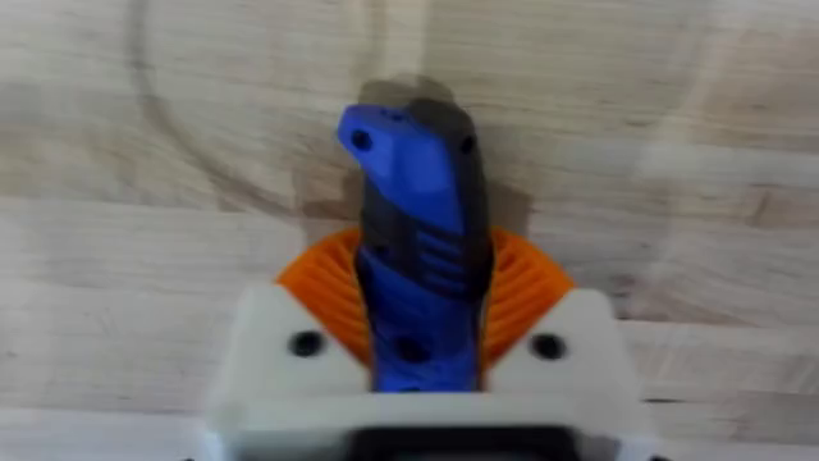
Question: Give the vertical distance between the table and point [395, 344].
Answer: 5.0 cm

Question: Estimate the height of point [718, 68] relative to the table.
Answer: 0.0 cm

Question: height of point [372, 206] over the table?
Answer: 4.4 cm

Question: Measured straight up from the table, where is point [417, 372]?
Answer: 5.3 cm

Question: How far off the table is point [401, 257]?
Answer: 5.0 cm

